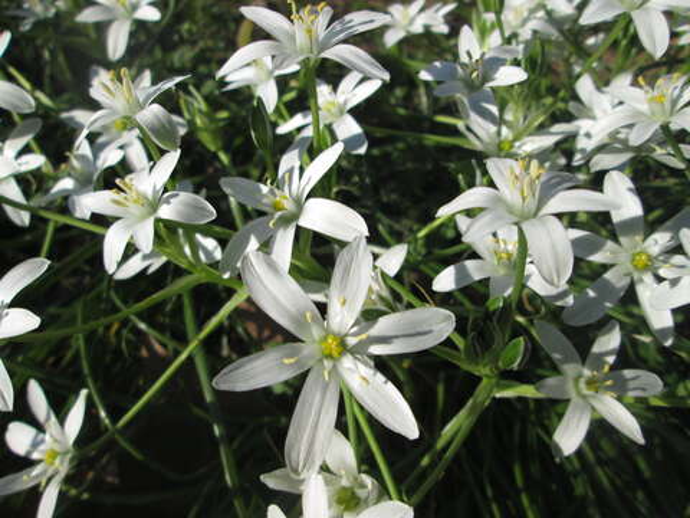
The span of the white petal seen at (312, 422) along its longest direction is 19 millimetres.
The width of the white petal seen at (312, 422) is 7 millimetres.
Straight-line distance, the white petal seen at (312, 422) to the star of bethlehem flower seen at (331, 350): 14 millimetres.
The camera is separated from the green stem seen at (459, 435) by 168 millimetres.
